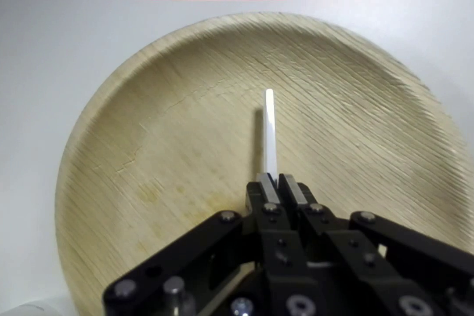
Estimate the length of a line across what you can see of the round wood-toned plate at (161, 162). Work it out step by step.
Real span ≈ 22.9 cm
Opposite edges: (58, 181), (452, 121)
Apparent span = √((452 - 58)² + (181 - 121)²) = 399 px
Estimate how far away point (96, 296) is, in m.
0.20
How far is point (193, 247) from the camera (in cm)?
10.3
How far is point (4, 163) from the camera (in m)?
0.24
